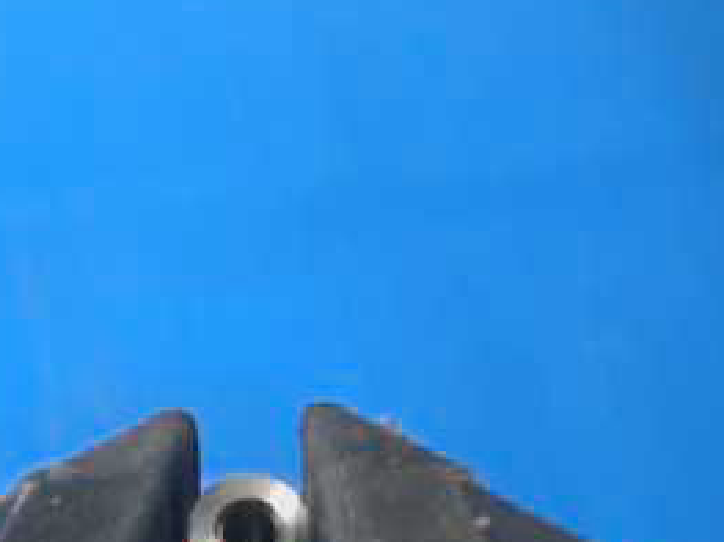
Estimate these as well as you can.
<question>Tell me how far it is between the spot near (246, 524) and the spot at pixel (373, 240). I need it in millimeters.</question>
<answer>distance from the spot near (246, 524) to the spot at pixel (373, 240) is roughly 176mm</answer>
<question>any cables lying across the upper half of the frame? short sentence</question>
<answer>No, the upper half is just plain blue.</answer>
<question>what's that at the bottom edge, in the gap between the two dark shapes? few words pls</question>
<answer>a silvery metal ring-shaped part</answer>
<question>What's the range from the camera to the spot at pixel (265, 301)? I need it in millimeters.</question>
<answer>Looking through the camera, the spot at pixel (265, 301) is about 319mm away.</answer>
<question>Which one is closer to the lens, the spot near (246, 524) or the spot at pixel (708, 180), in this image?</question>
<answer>Between the spot near (246, 524) and the spot at pixel (708, 180), the one that comes first in depth is the spot near (246, 524).</answer>
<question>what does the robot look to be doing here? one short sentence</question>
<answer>It seems to be gripping or positioning a small metal ring-shaped part over a blue surface.</answer>
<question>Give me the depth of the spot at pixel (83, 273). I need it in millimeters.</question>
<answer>The distance from the camera to the spot at pixel (83, 273) is 320mm.</answer>
